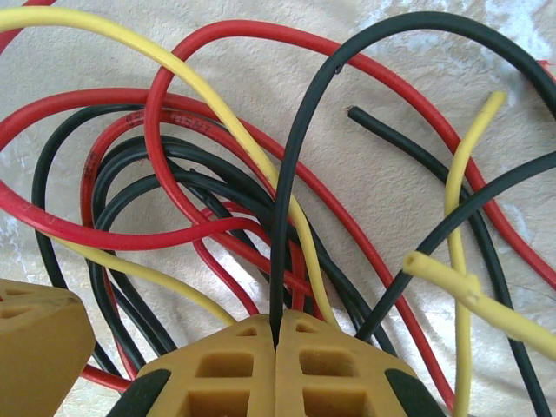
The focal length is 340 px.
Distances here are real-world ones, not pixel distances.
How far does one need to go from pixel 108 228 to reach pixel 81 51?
0.057 meters

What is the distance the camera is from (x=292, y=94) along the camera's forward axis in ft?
0.302

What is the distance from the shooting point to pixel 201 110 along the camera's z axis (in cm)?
8.8

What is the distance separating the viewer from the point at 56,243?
12.7 centimetres

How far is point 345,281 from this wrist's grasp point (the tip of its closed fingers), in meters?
0.023

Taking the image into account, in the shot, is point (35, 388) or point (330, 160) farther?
point (330, 160)

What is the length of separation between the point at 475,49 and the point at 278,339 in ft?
0.267

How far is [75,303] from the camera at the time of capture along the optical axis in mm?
84

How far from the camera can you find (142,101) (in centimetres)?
8.8

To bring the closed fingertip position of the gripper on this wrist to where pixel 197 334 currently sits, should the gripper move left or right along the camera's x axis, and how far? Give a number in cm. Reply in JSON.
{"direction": "left", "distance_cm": 2.9}

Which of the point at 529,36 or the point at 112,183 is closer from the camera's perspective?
the point at 529,36

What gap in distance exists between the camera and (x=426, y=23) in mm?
72

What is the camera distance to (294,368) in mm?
64

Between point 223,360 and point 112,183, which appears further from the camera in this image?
point 112,183

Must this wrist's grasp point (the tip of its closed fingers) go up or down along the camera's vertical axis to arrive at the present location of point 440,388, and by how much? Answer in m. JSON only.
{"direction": "down", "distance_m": 0.021}

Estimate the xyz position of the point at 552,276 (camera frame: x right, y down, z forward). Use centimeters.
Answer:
(7.1, 1.8, 8.7)

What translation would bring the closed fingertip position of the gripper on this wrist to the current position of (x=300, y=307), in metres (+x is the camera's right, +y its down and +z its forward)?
(0.006, -0.005, 0.005)

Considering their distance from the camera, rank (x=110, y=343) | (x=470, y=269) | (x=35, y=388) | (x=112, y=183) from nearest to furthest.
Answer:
(x=35, y=388)
(x=470, y=269)
(x=112, y=183)
(x=110, y=343)

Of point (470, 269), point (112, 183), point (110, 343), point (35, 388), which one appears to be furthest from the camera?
point (110, 343)

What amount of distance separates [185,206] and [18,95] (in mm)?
80

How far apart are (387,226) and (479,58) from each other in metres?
0.046

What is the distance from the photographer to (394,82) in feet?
0.268

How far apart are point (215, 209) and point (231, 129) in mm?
26

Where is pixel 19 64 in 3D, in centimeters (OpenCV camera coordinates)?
(-8.3, -4.6, 11.0)

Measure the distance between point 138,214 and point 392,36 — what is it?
9.2 cm

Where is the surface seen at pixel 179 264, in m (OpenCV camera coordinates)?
(-0.033, 0.020, 0.116)

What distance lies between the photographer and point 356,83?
0.087 metres
